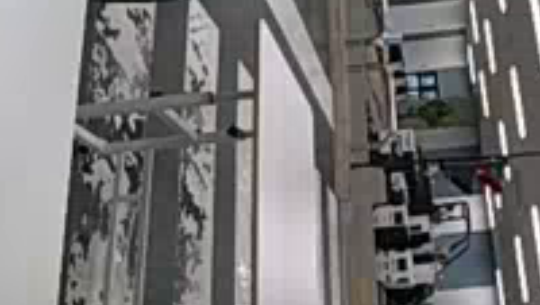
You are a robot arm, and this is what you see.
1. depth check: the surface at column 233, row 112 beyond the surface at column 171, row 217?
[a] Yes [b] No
[a] Yes
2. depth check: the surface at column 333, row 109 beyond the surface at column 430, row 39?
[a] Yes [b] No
[b] No
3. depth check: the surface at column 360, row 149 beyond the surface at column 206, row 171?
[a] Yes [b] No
[a] Yes
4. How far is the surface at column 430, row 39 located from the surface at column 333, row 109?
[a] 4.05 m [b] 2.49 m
[a] 4.05 m
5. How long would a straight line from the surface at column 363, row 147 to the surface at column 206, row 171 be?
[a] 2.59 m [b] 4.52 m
[b] 4.52 m
